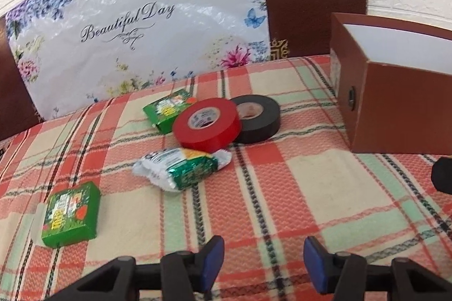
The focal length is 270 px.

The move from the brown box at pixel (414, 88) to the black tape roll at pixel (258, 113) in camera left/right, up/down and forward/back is 13.7 cm left, 0.5 cm down and 9.6 cm forward.
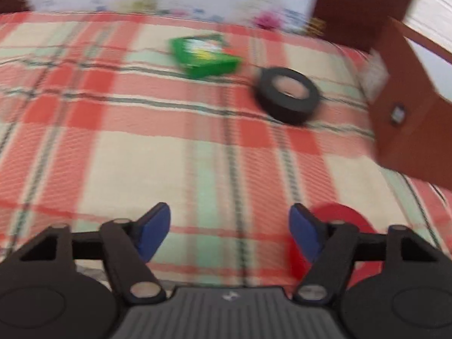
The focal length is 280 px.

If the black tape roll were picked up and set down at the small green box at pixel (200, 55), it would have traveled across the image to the left.
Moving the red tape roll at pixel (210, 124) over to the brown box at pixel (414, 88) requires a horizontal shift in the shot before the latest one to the right.
